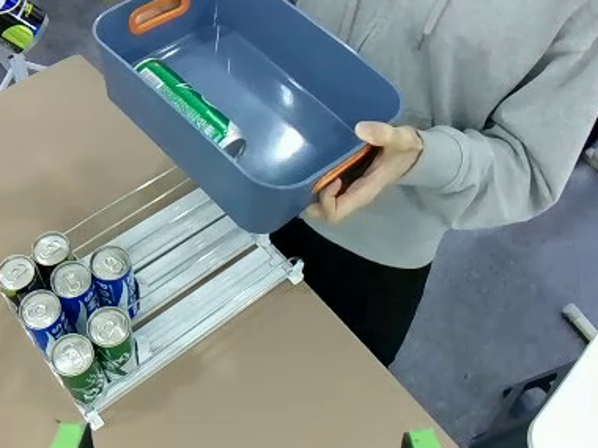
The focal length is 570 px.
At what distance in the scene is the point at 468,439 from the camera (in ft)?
5.537

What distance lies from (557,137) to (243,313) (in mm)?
489

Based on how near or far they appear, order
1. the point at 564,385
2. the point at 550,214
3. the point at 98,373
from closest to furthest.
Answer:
the point at 98,373, the point at 564,385, the point at 550,214

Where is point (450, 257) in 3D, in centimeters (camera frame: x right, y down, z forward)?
(56.7, 11.5, 206.3)

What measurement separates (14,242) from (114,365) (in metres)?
0.302

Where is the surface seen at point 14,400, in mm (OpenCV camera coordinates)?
(-385, 237, 677)

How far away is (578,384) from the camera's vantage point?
2.748 feet

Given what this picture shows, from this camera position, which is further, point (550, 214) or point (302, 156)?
point (550, 214)

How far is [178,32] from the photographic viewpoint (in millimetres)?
631

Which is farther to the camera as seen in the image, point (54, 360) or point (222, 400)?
point (222, 400)

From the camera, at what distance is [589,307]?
2055 millimetres

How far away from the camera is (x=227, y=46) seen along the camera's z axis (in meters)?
0.664

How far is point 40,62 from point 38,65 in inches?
7.81

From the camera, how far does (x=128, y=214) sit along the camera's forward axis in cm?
86.9

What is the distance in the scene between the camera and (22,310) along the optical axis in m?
0.608

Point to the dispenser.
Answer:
(147, 321)

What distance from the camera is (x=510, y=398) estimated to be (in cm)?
172.9

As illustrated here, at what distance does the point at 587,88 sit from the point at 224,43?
17.00 inches
